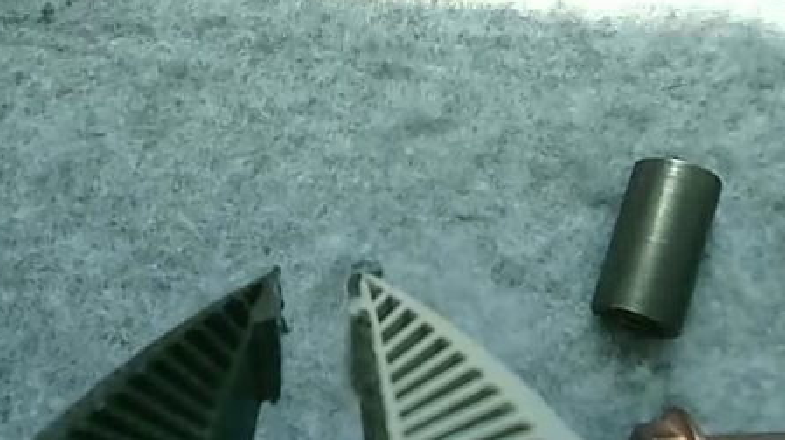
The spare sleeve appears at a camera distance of 15.9 centimetres.
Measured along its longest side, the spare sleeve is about 3.7 centimetres.
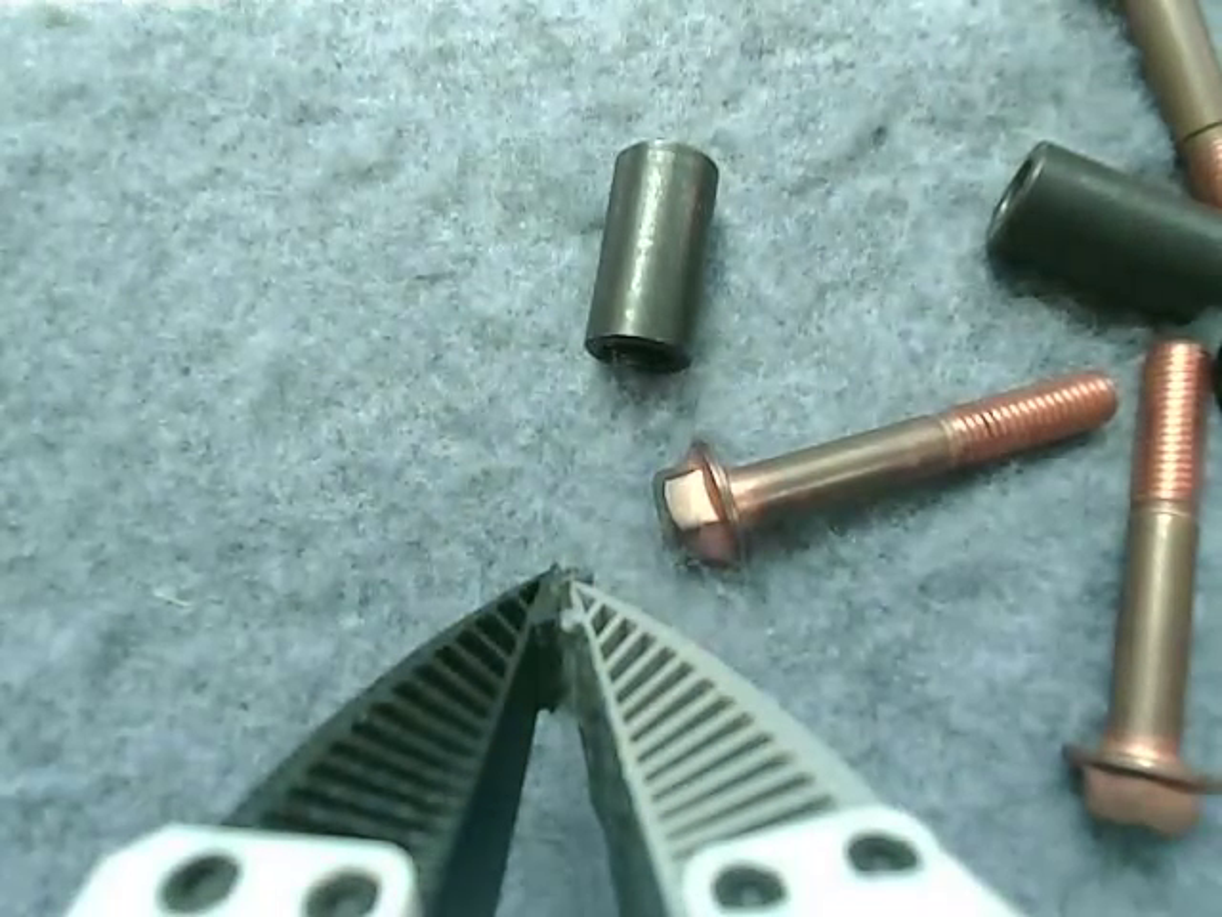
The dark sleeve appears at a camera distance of 13.6 centimetres.
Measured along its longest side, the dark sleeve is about 3.6 centimetres.
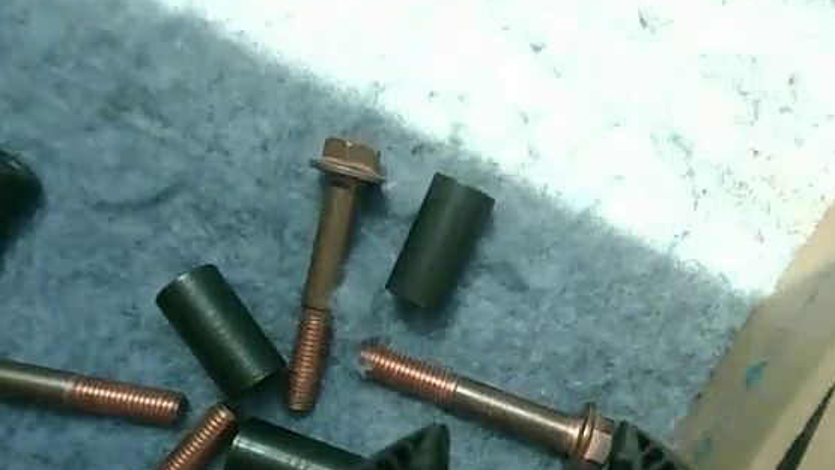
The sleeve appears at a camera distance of 17.7 centimetres.
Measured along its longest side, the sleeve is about 3.4 centimetres.
